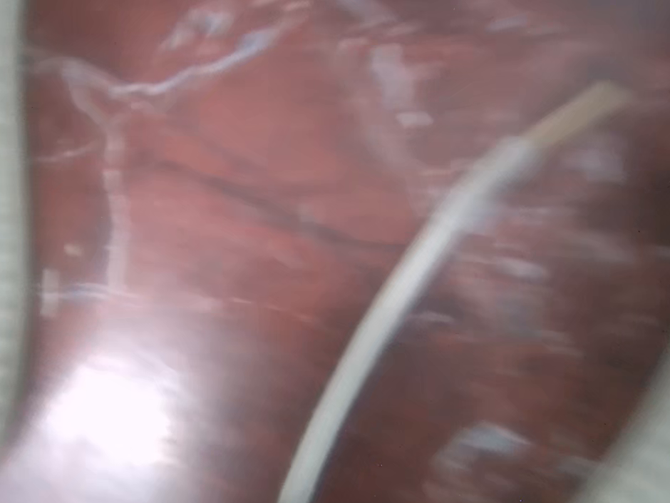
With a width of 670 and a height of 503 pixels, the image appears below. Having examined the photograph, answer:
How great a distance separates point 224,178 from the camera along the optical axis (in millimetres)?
98

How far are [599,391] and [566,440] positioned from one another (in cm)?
1.2

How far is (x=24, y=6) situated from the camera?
9.3cm

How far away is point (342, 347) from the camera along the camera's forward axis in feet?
0.33

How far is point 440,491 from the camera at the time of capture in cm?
10.4

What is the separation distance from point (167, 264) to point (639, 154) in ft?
0.32

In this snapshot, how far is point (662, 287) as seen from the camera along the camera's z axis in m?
0.10

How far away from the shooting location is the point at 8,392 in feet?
0.30

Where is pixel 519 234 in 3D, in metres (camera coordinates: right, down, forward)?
(0.036, -0.003, 0.102)

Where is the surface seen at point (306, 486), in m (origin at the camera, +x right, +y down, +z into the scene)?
(-0.007, 0.047, 0.102)

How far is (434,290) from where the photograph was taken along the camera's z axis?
0.10 metres

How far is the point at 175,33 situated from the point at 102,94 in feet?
0.06

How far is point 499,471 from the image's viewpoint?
0.10 meters

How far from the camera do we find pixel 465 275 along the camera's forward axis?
0.10 m

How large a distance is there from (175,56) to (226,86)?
0.01 metres

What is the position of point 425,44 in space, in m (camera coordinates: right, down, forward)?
(0.017, -0.038, 0.099)

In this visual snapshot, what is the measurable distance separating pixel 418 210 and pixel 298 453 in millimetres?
54

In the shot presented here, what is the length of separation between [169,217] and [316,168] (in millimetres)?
32
